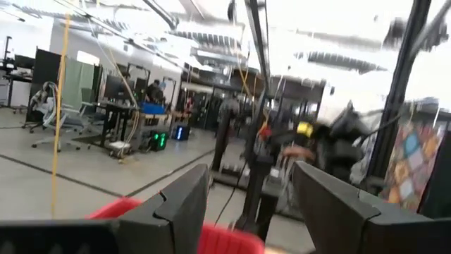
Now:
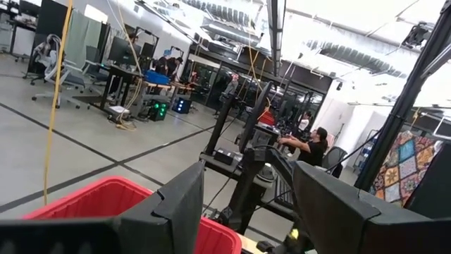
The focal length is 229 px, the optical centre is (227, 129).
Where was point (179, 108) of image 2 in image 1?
[178, 136]
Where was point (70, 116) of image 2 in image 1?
[71, 158]
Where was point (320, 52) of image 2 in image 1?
[307, 61]
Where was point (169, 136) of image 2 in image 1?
[172, 164]
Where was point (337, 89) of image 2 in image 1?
[331, 93]
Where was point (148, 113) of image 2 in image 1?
[148, 145]
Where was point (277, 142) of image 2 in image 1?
[281, 153]
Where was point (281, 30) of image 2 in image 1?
[267, 45]
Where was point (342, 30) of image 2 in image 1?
[324, 38]
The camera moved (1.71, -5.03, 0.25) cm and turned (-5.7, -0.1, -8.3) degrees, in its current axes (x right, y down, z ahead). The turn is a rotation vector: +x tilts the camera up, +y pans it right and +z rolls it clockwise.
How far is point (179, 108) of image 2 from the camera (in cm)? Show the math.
Same point in image 1: (178, 136)
Lens distortion: small
Corrected for the turn = (178, 136) rotated by (5.7, 0.1, 8.3) degrees = (179, 106)
Parallax in y = 106 - 108 = -2 px, too small to triangulate
Depth ≈ 602.6 cm
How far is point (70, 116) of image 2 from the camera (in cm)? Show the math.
Same point in image 1: (71, 158)
Lens distortion: small
Corrected for the turn = (71, 158) rotated by (5.7, 0.1, 8.3) degrees = (71, 112)
Parallax in y = 112 - 116 = -4 px, too small to triangulate
Depth ≈ 361.6 cm
